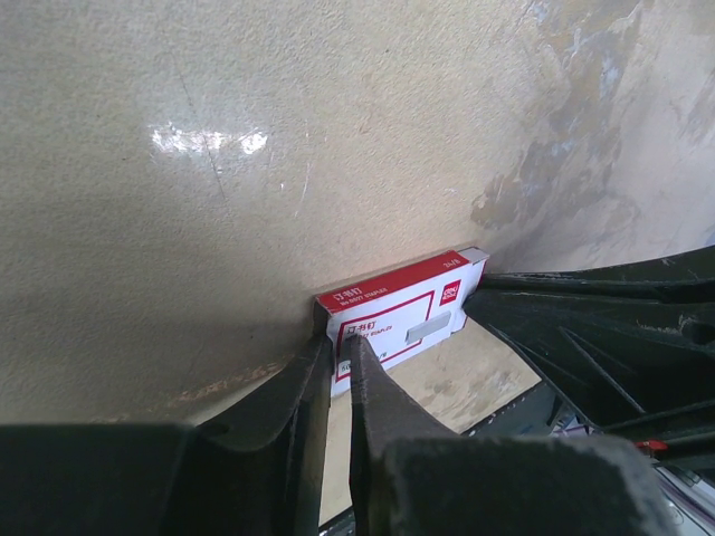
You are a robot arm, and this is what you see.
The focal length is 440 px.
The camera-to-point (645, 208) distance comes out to 0.324 m.
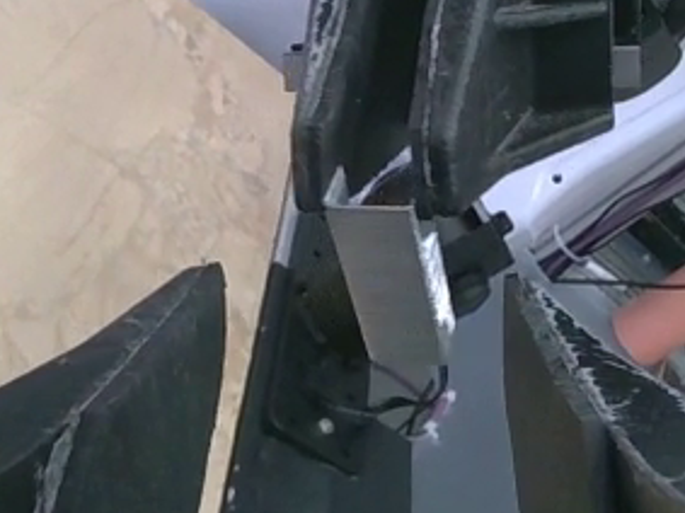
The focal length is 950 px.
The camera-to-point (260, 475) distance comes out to 0.520 m.
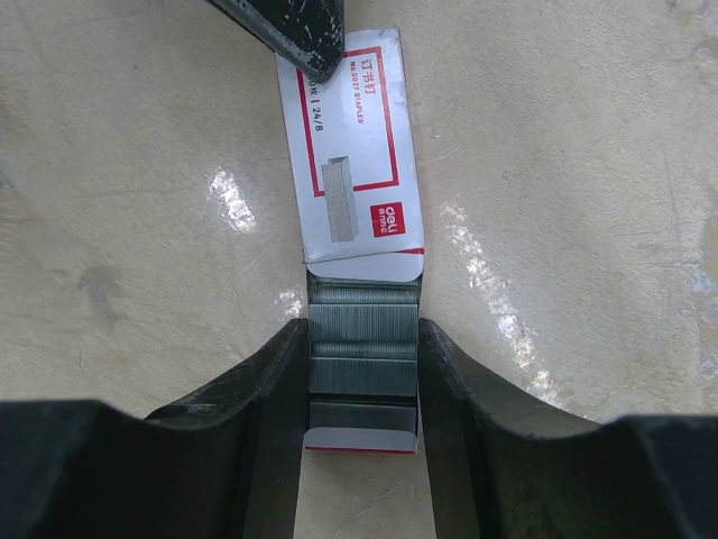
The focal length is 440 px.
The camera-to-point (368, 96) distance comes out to 0.136 m.
